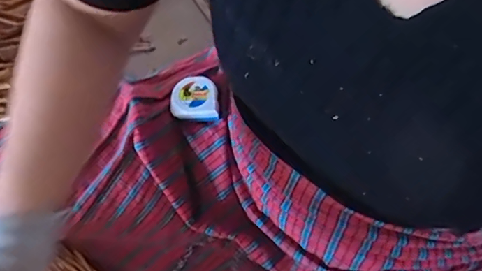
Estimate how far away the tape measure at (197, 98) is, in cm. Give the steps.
Edge pixels: (170, 99), (217, 99)
Real span ≈ 5.3 cm
Apparent span = 217 - 170 = 47 px
Focal length ≈ 460 px
Depth = focal length · real span / apparent span = 460 · 5.3 / 47 = 51.9 cm
